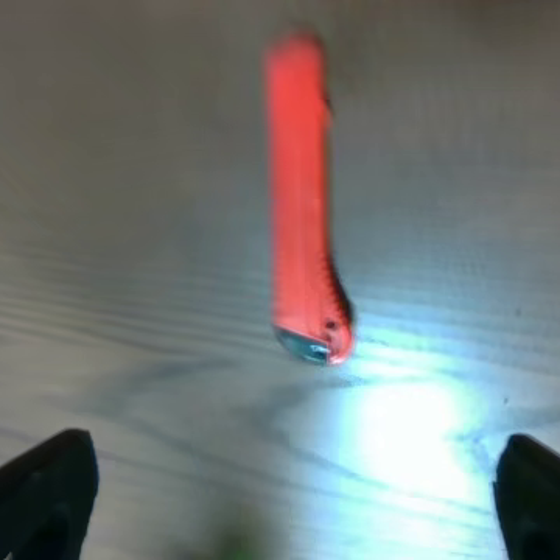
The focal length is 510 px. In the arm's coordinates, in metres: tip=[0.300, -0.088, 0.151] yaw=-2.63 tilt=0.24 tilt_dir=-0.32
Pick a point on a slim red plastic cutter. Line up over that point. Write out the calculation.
Slim red plastic cutter: at (311, 311)
Spot straight below the gripper: (344, 261)
Offset right in the image ≈ -0.014 m
Offset up in the image ≈ -0.021 m
Image right, in the arm's axes = (cos(yaw), sin(yaw)) = (cos(-2.63), sin(-2.63)) = (-0.872, -0.490)
Image up, in the arm's axes = (-sin(yaw), cos(yaw)) = (0.490, -0.872)
Move = offset right × image right + offset up × image up = -0.014 × (-0.872, -0.490) + (-0.021) × (0.490, -0.872) = (0.002, 0.025) m
Target = tip + move = (0.300, -0.088) + (0.002, 0.025) = (0.302, -0.063) m
Distance to move = √(0.002² + 0.025²) = 0.025 m
Lined up before the move (within 0.02 m)? 0.025 ≥ 0.02, so no
